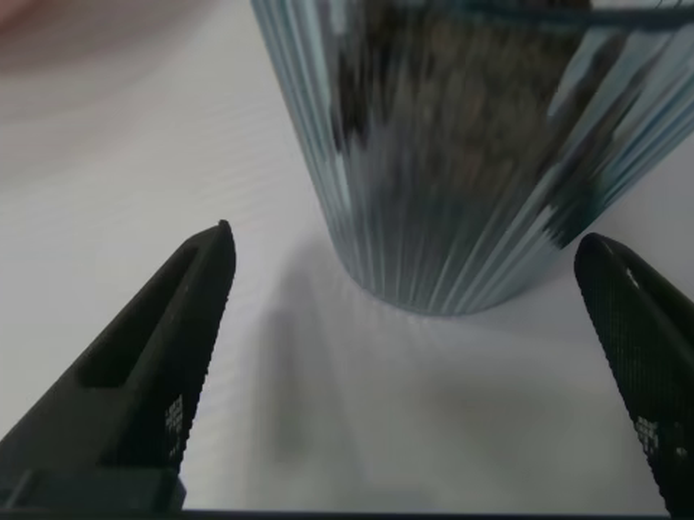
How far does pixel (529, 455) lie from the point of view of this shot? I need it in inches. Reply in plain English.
The depth of pixel (529, 455) is 4.9 inches.
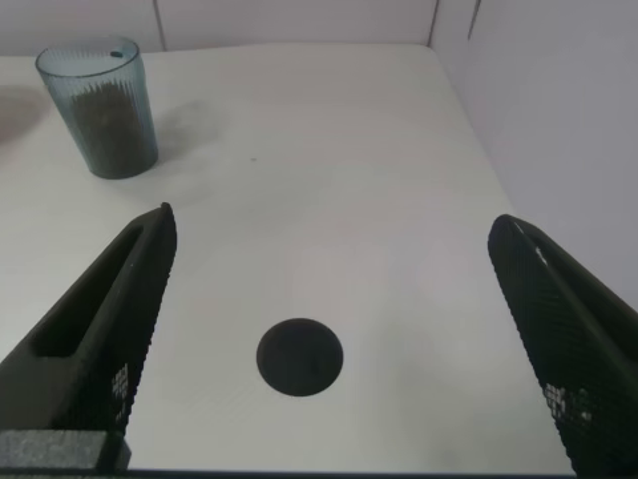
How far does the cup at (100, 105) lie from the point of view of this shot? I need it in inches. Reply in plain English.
The depth of the cup at (100, 105) is 14.0 inches.
